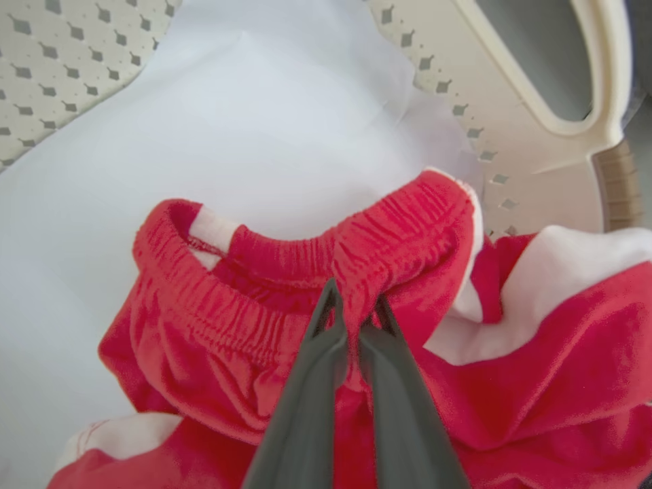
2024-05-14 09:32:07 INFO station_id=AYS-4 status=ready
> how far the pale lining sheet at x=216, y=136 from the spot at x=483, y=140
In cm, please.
12.9
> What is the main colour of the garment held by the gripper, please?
Red
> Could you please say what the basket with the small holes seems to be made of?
Plastic
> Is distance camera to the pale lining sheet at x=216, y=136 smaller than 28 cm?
Yep.
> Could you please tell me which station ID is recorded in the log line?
The station ID recorded in the log line is AYS-4.
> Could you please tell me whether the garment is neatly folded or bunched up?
Bunched up
